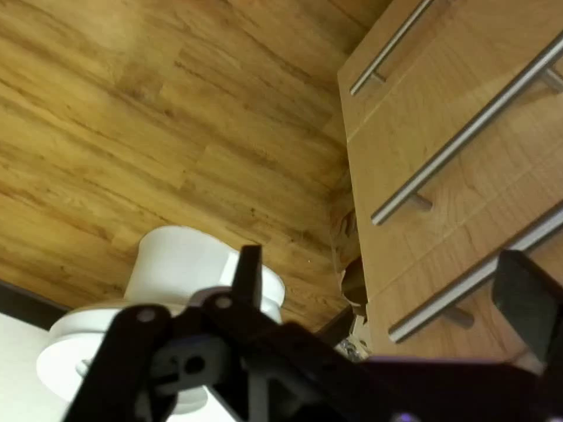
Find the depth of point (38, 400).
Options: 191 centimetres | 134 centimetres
134 centimetres
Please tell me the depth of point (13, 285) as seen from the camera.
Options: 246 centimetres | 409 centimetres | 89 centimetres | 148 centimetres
148 centimetres
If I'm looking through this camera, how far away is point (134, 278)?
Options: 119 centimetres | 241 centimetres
119 centimetres
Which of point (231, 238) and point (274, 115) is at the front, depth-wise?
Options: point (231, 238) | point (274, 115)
point (274, 115)
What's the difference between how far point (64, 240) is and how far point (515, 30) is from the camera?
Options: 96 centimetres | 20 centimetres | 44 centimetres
96 centimetres
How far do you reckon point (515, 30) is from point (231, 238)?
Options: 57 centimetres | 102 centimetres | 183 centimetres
102 centimetres
